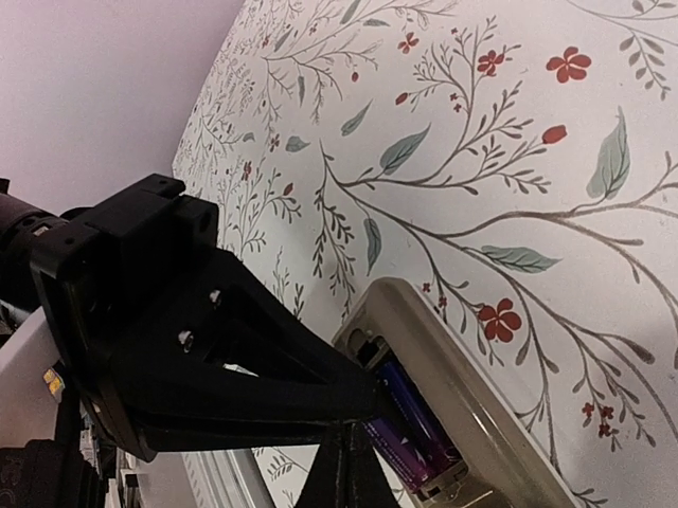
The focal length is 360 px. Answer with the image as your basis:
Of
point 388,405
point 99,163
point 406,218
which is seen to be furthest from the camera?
point 99,163

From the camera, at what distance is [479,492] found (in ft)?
0.271

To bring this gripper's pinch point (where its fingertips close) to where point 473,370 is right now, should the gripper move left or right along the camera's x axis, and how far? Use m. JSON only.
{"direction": "right", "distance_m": 0.040}

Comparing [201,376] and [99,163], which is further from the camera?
[99,163]

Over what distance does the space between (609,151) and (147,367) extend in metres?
0.150

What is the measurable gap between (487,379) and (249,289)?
0.087 meters

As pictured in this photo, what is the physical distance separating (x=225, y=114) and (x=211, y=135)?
3.9 centimetres

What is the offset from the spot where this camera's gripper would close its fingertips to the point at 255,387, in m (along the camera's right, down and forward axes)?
(-0.026, -0.013, 0.005)

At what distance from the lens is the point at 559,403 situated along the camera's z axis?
0.089 m

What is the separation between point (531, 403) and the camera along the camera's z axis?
0.317ft

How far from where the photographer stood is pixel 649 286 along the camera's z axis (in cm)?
7.5

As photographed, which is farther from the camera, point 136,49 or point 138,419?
point 136,49

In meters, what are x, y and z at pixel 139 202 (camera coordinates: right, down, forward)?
(-0.063, -0.015, 0.101)

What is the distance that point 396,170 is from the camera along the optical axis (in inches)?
6.35

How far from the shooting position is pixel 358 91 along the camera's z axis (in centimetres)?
19.5

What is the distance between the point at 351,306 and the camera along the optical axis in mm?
170

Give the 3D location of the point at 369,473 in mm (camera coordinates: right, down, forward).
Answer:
(6, 47, 67)

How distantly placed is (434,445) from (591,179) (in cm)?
9.7

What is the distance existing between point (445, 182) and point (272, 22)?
323 mm

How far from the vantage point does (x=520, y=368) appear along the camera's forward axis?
10.3 centimetres

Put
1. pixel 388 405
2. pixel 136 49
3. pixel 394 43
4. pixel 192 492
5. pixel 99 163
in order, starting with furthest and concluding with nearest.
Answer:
1. pixel 99 163
2. pixel 136 49
3. pixel 192 492
4. pixel 394 43
5. pixel 388 405

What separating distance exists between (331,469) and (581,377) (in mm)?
76

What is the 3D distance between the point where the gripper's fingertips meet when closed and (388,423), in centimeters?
2.1

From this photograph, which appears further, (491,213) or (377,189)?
(377,189)

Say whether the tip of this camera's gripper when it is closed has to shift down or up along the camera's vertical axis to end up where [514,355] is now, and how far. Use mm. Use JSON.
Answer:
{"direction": "up", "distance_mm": 19}

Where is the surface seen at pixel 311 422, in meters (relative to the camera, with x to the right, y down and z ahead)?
(-0.009, 0.052, 0.102)

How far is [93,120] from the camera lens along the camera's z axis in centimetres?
51.3
